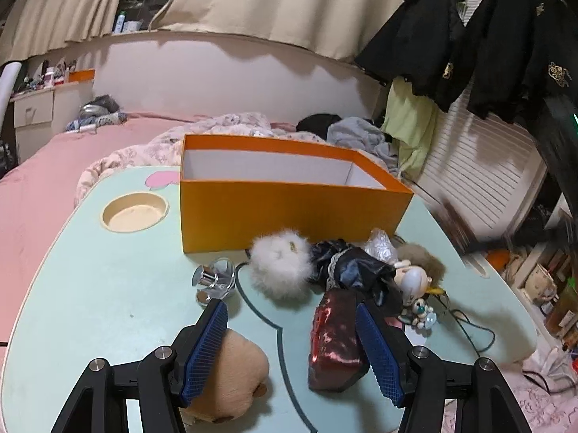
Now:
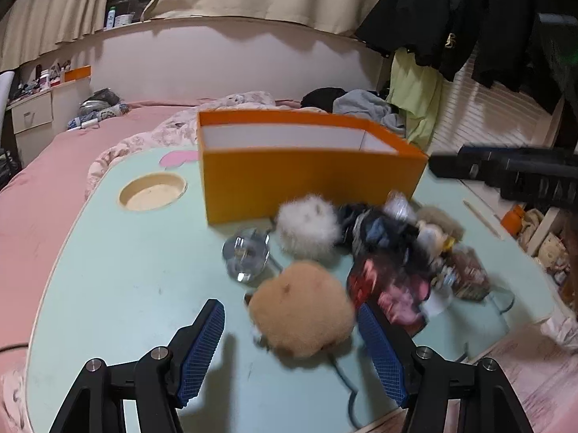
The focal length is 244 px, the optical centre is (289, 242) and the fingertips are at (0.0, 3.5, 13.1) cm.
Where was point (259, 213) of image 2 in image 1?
[236, 245]
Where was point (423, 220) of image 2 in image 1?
[403, 259]
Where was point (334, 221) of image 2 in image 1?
[308, 259]
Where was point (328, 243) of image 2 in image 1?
[298, 282]
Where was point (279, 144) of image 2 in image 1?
[264, 172]
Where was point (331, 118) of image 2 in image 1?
[319, 148]
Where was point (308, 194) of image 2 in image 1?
[284, 229]
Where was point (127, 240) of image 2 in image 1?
[105, 260]
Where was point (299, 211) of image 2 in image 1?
[273, 246]
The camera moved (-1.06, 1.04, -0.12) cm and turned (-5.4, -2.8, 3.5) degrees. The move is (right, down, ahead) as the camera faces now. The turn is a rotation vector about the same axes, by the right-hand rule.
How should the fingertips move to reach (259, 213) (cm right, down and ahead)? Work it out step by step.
In image 1: (236, 245)
Lens distortion: small
Corrected for the turn = (236, 245) rotated by (5.4, 2.8, -3.5) degrees = (248, 225)
Parallax in y = 225 - 213 = 12 px
Pixels from centre = 225 - 242 = -17 px
Depth = (focal length * move down - pixels from centre * move ahead) / parallax = (244 * 1.04 - (-17) * (-0.12)) / 12 = (253.76 - 2.04) / 12 = 251.72 / 12 = 21.0 cm
Right of the camera = (x - centre x) * depth / focal length = (259 - 289) * 21.0 / 244 = -2.6 cm
Down from the camera = (y - centre y) * depth / focal length = (213 - 242) * 21.0 / 244 = -2.5 cm
Offset = (right, down, depth) - fingertips = (-2.6, -2.5, 21.0) - (0.0, 3.5, 13.1) = (-2.6, -6.0, 7.9) cm
Would the fingertips close on that exact spot? no
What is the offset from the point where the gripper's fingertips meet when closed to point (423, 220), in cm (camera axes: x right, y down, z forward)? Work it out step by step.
In image 1: (403, 259)
Lens distortion: too large to triangulate
Estimated depth: about 21.0 cm
Right of the camera: about 13.0 cm
Down from the camera: about -2.1 cm
Offset = (right, down, depth) - fingertips = (13.0, -2.1, 21.0) - (0.0, 3.5, 13.1) = (13.0, -5.6, 7.9) cm
Would the fingertips close on that exact spot? no
